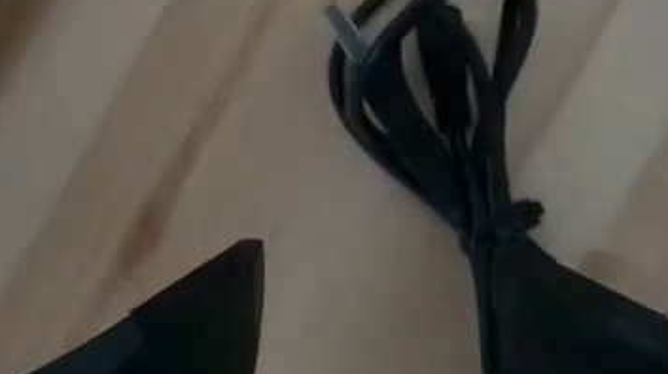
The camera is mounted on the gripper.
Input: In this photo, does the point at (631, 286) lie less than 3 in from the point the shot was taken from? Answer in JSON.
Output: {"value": false}
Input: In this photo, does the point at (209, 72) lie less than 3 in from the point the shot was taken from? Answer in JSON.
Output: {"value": false}
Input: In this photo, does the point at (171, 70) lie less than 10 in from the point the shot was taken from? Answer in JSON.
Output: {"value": true}
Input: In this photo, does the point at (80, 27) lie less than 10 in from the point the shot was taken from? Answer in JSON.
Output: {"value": true}
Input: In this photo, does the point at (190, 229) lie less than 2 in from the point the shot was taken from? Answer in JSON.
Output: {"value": false}
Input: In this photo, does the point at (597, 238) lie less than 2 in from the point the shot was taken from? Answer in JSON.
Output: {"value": false}
